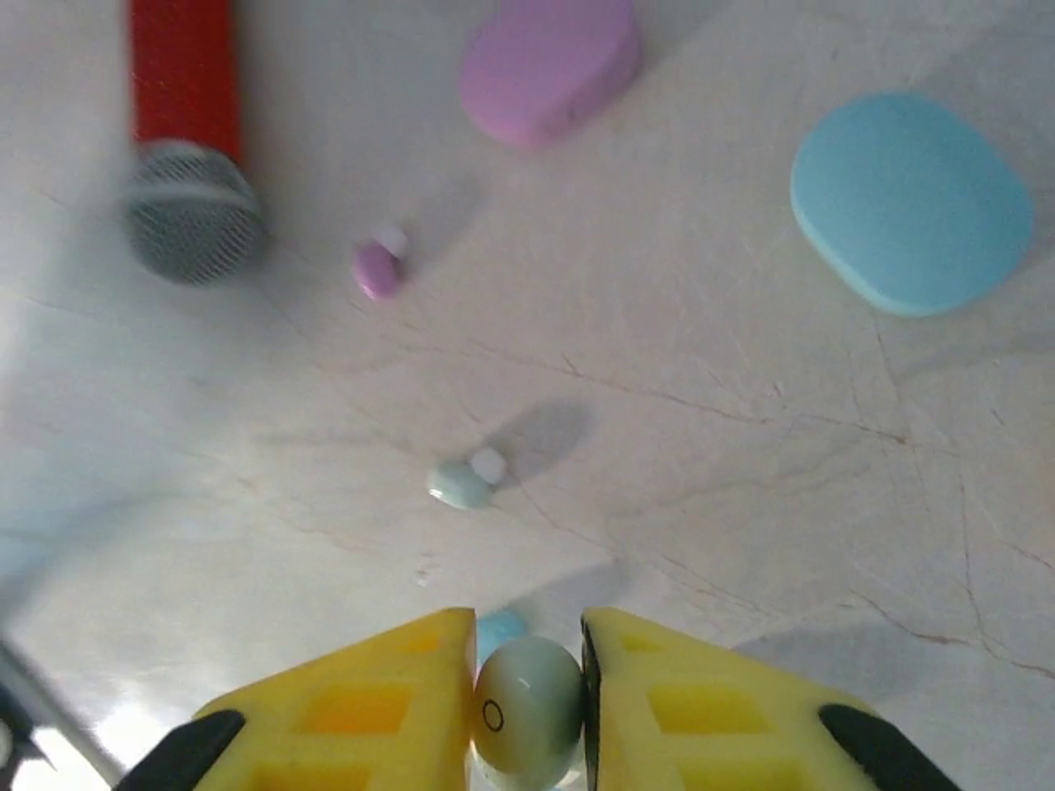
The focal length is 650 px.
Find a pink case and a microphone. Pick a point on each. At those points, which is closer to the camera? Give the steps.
Pink case: at (548, 68), depth ≈ 19.6 cm
Microphone: at (195, 147), depth ≈ 23.9 cm
Comparison: 19.6 < 23.9
Closer: pink case
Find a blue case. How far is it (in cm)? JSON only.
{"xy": [910, 201], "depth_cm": 15.7}
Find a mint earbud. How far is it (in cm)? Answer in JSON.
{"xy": [528, 719], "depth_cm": 8.0}
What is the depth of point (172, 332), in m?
0.289
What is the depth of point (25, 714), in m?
0.320
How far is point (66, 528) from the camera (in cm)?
31.3
